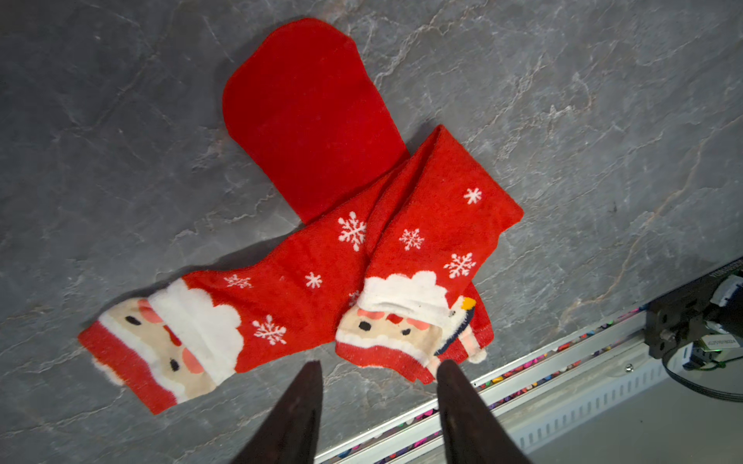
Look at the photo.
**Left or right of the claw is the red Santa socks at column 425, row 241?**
Horizontally, the red Santa socks at column 425, row 241 is offset from the gripper to the right.

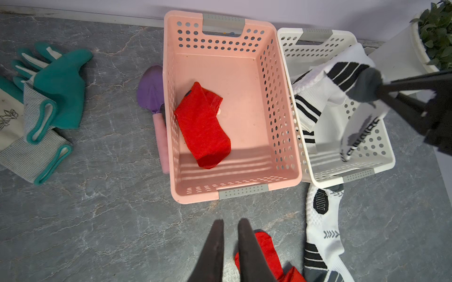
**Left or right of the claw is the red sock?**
Horizontally, the red sock is offset from the gripper to the left.

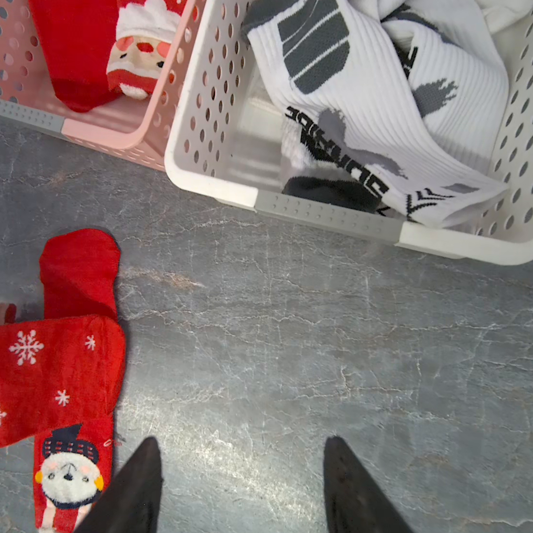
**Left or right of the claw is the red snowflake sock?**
Horizontally, the red snowflake sock is offset from the gripper to the left.

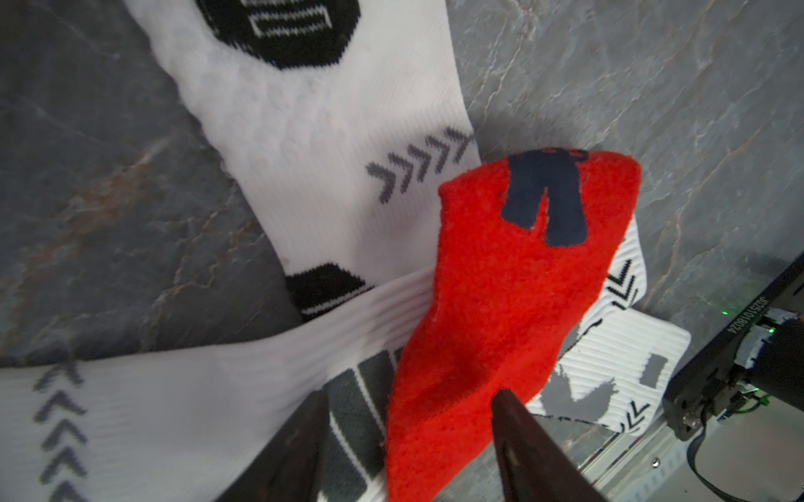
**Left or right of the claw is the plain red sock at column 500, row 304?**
Horizontally, the plain red sock at column 500, row 304 is offset from the gripper to the right.

